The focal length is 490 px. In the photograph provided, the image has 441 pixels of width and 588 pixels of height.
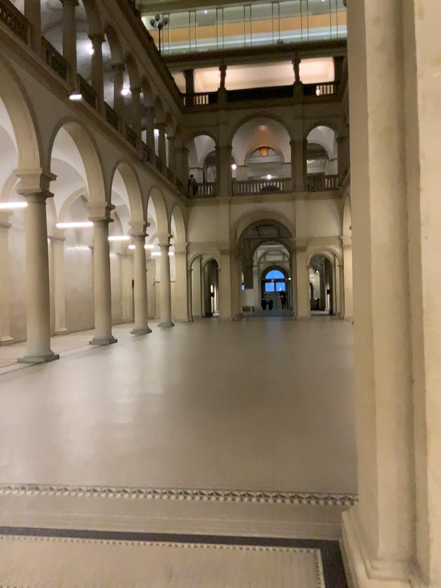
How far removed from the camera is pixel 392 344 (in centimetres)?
232

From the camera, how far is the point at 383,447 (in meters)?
2.32

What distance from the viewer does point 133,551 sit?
299 cm

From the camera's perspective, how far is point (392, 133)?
7.44 feet

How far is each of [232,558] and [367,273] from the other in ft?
6.06

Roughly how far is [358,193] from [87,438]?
386 cm

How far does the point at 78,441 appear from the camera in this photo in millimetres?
4945

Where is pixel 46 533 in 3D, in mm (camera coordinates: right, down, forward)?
(-1154, 1630, 3246)

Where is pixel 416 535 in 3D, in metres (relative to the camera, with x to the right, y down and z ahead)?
(0.88, 1.11, 2.19)

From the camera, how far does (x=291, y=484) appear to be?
396cm

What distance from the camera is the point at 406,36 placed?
214 cm

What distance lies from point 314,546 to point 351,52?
114 inches

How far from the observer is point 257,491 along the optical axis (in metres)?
3.84

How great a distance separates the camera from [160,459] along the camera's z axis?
4562mm

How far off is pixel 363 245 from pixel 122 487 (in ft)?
9.39

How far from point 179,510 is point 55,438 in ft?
6.47

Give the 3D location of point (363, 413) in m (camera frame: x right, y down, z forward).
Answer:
(0.73, 0.64, 2.47)
